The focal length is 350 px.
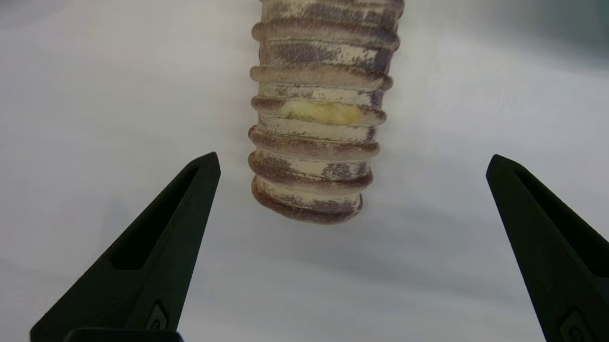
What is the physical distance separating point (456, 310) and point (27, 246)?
1.027ft

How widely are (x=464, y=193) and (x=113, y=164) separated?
0.24 metres

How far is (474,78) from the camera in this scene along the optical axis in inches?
8.07

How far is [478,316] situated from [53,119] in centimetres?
32.0

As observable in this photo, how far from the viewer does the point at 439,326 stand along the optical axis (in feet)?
0.77

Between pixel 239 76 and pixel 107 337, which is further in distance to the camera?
pixel 239 76

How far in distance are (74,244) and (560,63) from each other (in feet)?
1.13

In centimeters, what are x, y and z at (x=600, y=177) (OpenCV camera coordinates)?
(18.4, 0.4, 20.6)

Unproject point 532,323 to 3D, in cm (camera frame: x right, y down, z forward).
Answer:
(15.5, 10.4, 22.5)

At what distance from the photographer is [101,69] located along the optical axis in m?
0.24

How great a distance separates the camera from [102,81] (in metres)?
0.24

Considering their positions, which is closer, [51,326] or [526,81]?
[51,326]

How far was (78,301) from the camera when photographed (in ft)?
0.23

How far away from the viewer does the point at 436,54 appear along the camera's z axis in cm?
20.5

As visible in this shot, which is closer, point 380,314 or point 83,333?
point 83,333

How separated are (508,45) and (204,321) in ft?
0.90

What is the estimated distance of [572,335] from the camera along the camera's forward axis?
0.255 ft

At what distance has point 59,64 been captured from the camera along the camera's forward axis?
24.0cm

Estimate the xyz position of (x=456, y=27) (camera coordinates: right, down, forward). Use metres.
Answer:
(0.089, -0.084, 0.202)

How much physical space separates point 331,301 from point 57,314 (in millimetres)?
196

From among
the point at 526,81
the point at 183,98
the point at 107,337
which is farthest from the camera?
the point at 183,98

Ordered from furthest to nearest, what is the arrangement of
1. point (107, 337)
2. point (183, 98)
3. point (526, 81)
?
point (183, 98) > point (526, 81) > point (107, 337)

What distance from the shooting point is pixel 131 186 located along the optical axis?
24.7 centimetres
